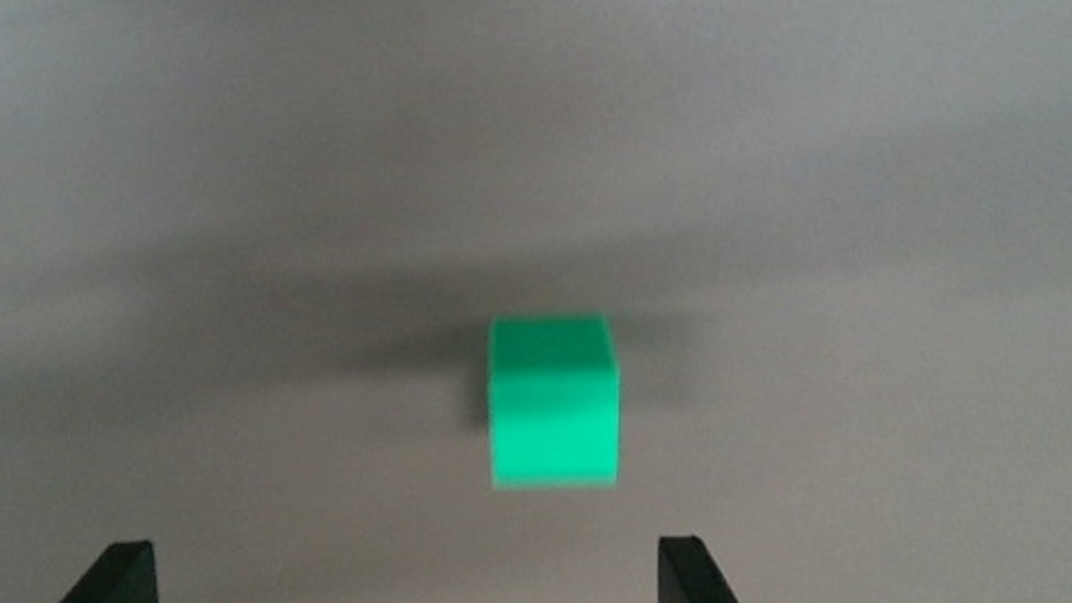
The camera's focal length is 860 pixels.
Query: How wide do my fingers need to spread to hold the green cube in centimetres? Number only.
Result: 3.5
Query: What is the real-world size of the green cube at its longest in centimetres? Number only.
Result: 5.0
